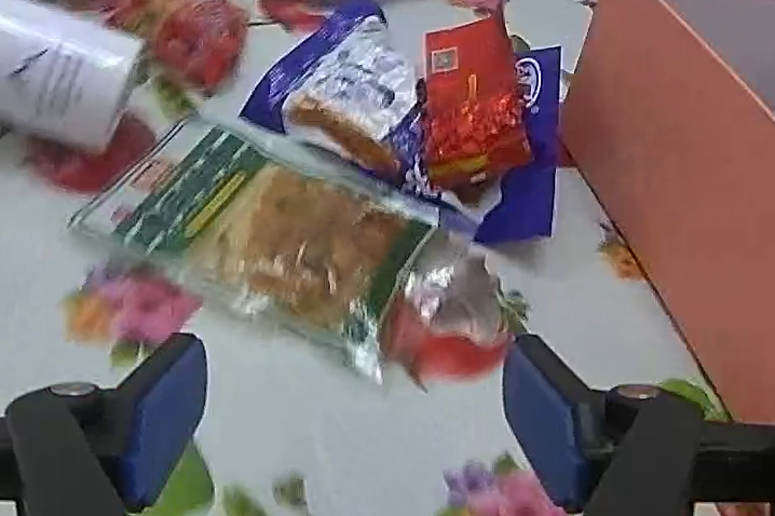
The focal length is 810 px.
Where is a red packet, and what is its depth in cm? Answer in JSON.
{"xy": [473, 103], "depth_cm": 40.2}
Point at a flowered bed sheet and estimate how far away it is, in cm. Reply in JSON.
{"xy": [273, 459], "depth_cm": 27.6}
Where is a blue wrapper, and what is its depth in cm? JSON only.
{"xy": [521, 178], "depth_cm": 38.6}
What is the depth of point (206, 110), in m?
0.42
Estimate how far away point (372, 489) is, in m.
0.27
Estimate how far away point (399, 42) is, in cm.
50.1
